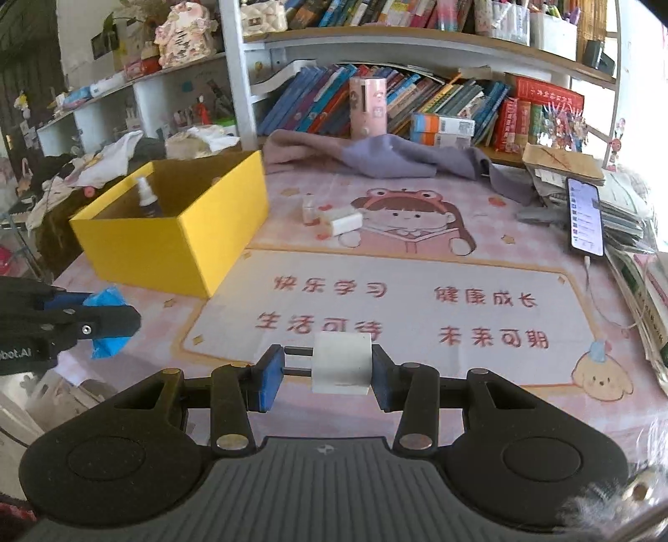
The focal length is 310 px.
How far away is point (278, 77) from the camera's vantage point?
2.090 feet

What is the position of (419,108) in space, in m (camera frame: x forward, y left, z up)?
(0.640, -0.227, 0.405)

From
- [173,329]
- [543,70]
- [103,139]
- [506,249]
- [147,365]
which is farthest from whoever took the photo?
[103,139]

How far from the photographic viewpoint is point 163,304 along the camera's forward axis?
36.6cm

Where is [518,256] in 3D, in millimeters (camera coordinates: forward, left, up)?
(397, -288, 32)

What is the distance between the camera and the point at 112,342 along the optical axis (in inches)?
6.24

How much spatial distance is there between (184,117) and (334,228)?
79.3 cm

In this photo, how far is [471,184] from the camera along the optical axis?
583mm

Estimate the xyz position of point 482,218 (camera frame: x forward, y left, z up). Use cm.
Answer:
(48.0, -27.2, 10.3)

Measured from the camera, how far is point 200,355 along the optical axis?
0.307m

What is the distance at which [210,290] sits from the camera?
1.209 feet

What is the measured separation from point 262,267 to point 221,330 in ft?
0.375

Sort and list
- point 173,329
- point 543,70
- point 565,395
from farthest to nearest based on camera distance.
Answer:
1. point 543,70
2. point 173,329
3. point 565,395

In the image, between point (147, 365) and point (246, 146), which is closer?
point (147, 365)

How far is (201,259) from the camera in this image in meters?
0.339

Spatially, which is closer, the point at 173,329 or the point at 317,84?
the point at 173,329

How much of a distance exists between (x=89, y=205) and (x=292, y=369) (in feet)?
1.502

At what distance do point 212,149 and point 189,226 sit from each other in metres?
0.329

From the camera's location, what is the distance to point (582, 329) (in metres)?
0.282

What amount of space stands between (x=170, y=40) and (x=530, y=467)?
3.004 ft

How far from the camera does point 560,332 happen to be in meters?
0.287

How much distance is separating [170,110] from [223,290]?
0.910 metres
